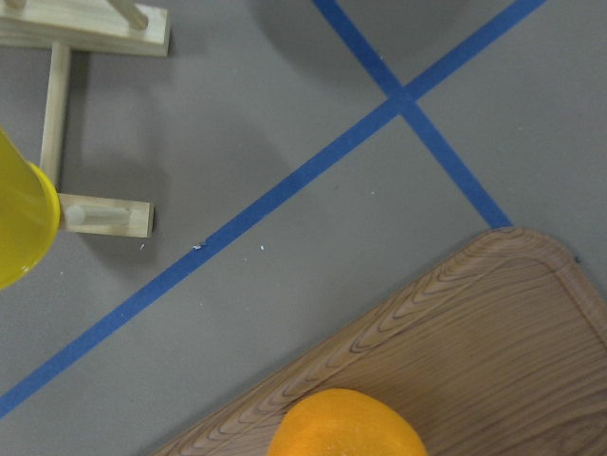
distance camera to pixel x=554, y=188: 22.8 centimetres
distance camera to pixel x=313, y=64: 23.7 centimetres
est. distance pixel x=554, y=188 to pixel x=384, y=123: 9.4 centimetres
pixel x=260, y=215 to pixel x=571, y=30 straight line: 18.9 centimetres
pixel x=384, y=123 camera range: 23.4 centimetres
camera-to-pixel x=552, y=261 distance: 21.5 centimetres
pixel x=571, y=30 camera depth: 22.8 centimetres
